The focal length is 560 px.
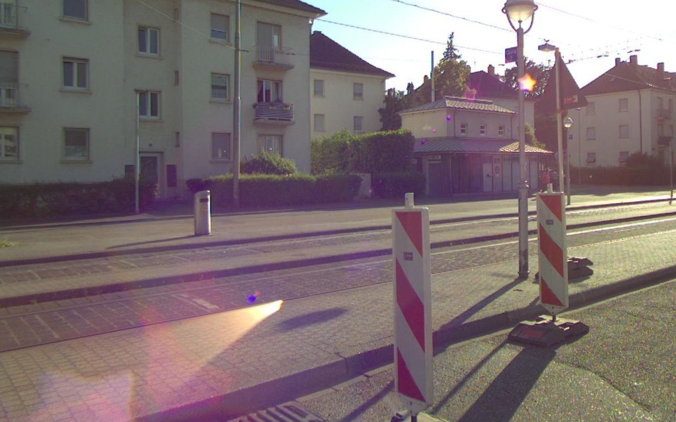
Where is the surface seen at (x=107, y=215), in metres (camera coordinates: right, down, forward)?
(-8.31, 0.11, 21.19)

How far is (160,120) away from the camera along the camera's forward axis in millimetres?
27138

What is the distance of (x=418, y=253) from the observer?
10.4m

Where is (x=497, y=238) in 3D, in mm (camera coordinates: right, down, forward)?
(3587, 602, 12328)

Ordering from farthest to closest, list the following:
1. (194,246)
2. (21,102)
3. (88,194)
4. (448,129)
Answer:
(448,129) → (21,102) → (88,194) → (194,246)

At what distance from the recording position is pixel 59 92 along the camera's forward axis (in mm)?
24096

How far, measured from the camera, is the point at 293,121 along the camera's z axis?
97.7ft

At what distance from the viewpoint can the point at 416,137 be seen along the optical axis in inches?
1451

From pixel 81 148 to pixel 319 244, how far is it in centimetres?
1708

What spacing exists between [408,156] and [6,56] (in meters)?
19.2

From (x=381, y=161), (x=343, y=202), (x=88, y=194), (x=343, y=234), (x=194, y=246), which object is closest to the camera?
(x=194, y=246)

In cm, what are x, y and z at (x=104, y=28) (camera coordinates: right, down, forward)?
(-1018, -772, 2490)

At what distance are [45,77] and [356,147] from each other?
16442 millimetres

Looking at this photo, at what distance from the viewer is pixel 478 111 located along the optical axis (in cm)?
3628

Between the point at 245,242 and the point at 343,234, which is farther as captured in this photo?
the point at 343,234

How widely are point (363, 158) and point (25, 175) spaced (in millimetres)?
17029

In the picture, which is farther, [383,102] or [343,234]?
[383,102]

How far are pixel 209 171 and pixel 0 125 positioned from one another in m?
8.68

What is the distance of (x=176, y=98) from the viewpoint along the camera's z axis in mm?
27332

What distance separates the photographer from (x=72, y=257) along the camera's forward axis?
11267 mm

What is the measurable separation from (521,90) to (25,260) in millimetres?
9209

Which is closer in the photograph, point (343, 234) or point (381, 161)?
point (343, 234)

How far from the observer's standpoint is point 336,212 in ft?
68.7
